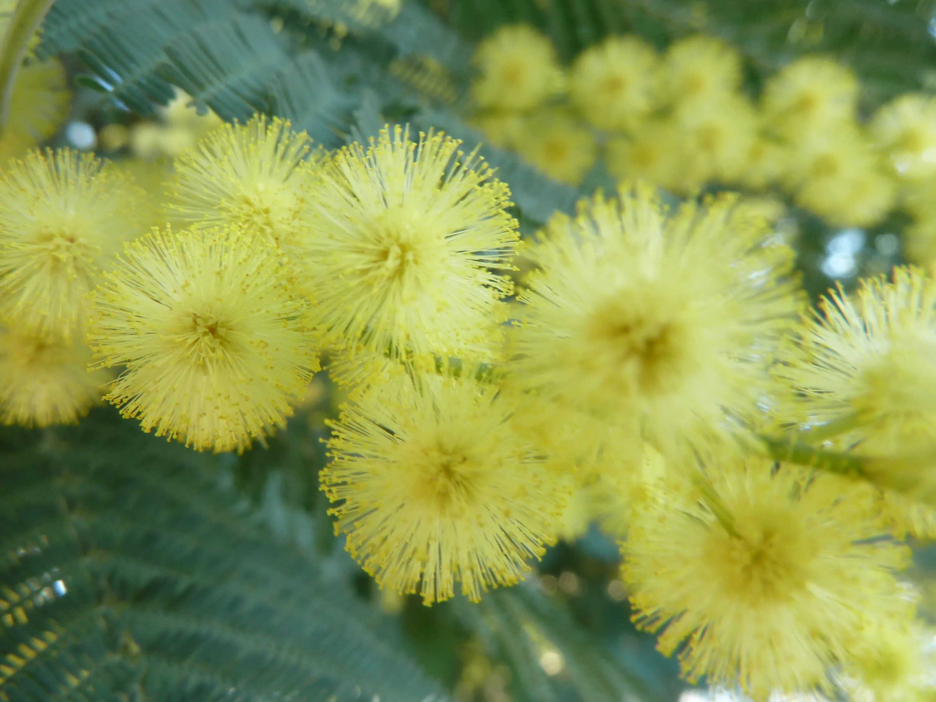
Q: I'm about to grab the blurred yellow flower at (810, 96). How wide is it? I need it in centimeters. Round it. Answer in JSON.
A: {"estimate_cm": 1}
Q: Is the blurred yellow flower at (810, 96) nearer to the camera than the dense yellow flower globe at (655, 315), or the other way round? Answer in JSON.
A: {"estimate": "dense yellow flower globe"}
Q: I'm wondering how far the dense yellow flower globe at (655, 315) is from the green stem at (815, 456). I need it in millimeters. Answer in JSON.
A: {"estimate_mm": 12}
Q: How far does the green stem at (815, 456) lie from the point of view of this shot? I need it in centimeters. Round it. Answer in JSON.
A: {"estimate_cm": 5}
